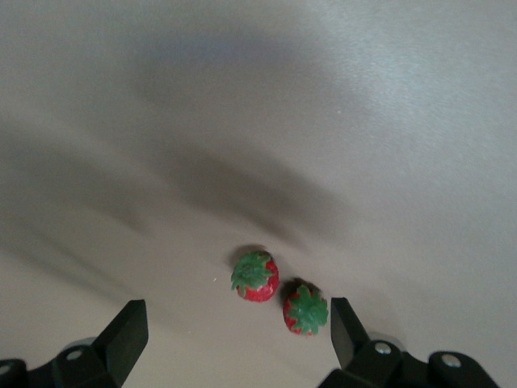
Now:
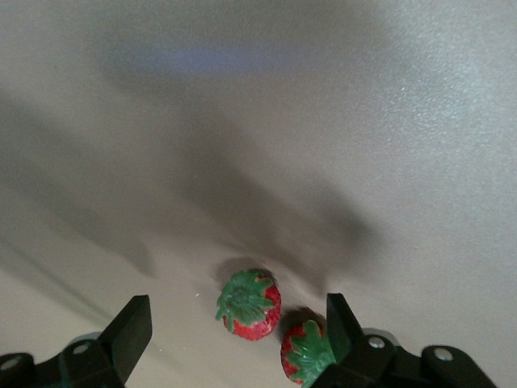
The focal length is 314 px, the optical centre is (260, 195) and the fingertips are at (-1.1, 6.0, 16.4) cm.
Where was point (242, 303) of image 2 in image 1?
[249, 274]
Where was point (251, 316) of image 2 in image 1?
[257, 282]
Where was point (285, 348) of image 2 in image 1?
[285, 308]
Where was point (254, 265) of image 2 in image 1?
[257, 249]
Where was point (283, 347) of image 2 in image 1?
[284, 307]
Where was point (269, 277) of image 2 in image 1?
[268, 256]
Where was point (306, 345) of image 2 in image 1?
[300, 302]
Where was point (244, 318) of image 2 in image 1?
[252, 284]
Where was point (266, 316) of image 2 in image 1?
[268, 281]
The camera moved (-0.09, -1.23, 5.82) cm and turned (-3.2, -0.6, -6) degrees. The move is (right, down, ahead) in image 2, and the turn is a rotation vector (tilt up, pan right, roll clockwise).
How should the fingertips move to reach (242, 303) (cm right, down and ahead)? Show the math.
In image 1: (249, 274)
Lens distortion: small
Without the rotation = (249, 274) rotated by (3.2, 0.6, 6) degrees = (245, 254)
Parallax in y = 254 − 303 = -49 px
Pixels from centre = 254 − 195 = 59 px
Depth = (focal length × move down − pixels from centre × move ahead) / parallax = (314 × (-1.23) − 59 × 5.82) / (-49) = (-386.22 − 343.38) / (-49) = -729.6 / (-49) = 14.9 cm
Right of the camera = (x − centre x) × depth / focal length = (242 − 260) × 14.9 / 314 = -0.9 cm
Down from the camera = (y − centre y) × depth / focal length = (303 − 195) × 14.9 / 314 = 5.1 cm
From the fingertips = (right, down, depth) − fingertips = (-0.9, 5.1, 14.9) − (-1.1, 6.0, 16.4) = (0.2, -0.9, -1.5) cm
Between the fingers? yes
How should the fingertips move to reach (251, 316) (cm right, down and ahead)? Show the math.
In image 1: (257, 282)
Lens distortion: small
Without the rotation = (257, 282) rotated by (3.2, 0.6, 6) degrees = (252, 263)
Parallax in y = 263 − 316 = -53 px
Pixels from centre = 263 − 195 = 68 px
Depth = (focal length × move down − pixels from centre × move ahead) / parallax = (314 × (-1.23) − 68 × 5.82) / (-53) = (-386.22 − 395.76) / (-53) = -781.98 / (-53) = 14.8 cm
Right of the camera = (x − centre x) × depth / focal length = (251 − 260) × 14.8 / 314 = -0.4 cm
Down from the camera = (y − centre y) × depth / focal length = (316 − 195) × 14.8 / 314 = 5.7 cm
From the fingertips = (right, down, depth) − fingertips = (-0.4, 5.7, 14.8) − (-1.1, 6.0, 16.4) = (0.7, -0.3, -1.6) cm
Between the fingers? yes
